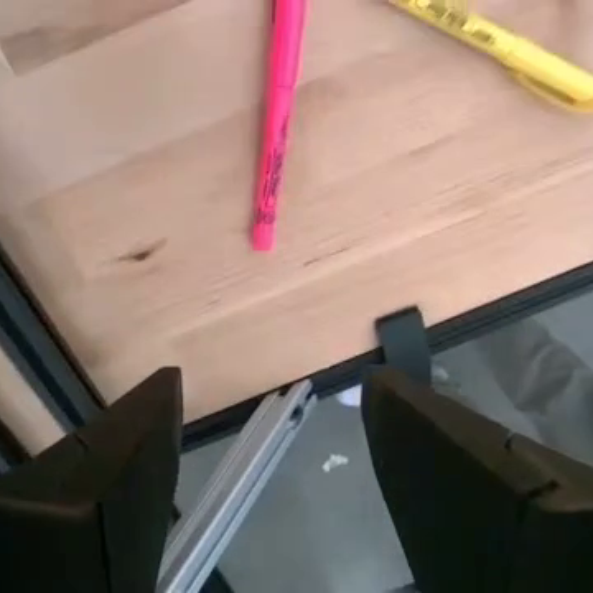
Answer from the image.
Question: How far apart sideways are the gripper tips and the yellow marker at pixel (555, 79), and in what direction? Roughly is fine.
Answer: 13 cm to the right

Question: Would the gripper still be short of the pink marker at pixel (280, 98) after advancing 20 cm in the direction it points? Answer yes or no.
Answer: No

Question: How far does the hand need to go straight ahead to be even with the yellow marker at pixel (555, 79)? Roughly is fine.
Answer: 16 cm

Question: How much lateral travel brings the tool tip in line with the pink marker at pixel (280, 98)? Roughly is fine.
Answer: 1 cm to the right

